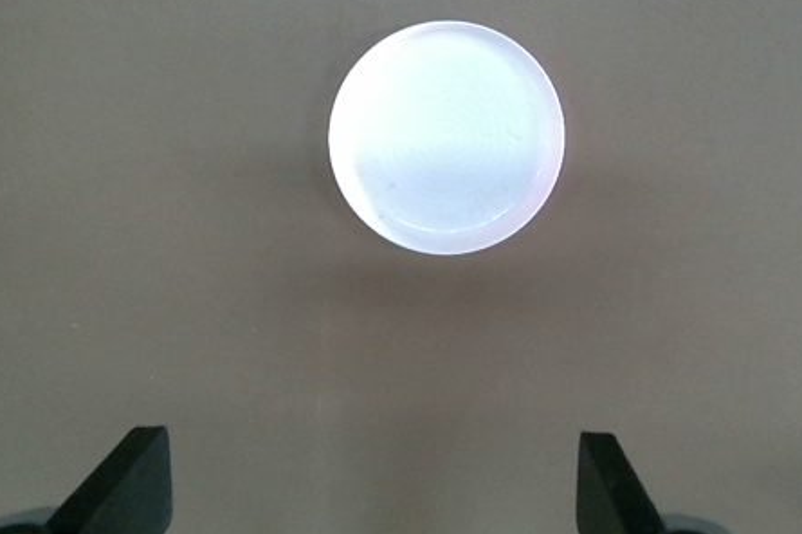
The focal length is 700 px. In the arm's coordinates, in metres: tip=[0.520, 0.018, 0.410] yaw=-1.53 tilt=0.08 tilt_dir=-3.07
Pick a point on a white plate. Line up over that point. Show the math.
White plate: pixel (447, 132)
Spot straight below the gripper: (406, 168)
Gap right in the picture ≈ 0.034 m
Gap up in the picture ≈ 0.030 m
Picture right, in the arm's axes = (cos(yaw), sin(yaw)) = (cos(-1.53), sin(-1.53)) = (0.041, -0.999)
Picture up, in the arm's axes = (-sin(yaw), cos(yaw)) = (0.999, 0.041)
Move = gap right · picture right + gap up · picture up = 0.034 · (0.041, -0.999) + 0.030 · (0.999, 0.041) = (0.031, -0.033) m
Target = tip + move = (0.520, 0.018) + (0.031, -0.033) = (0.551, -0.015) m
Length of the move = √(0.031² + (-0.033)²) = 0.045 m
Lined up already (within 0.02 m)? 0.045 ≥ 0.02, so no
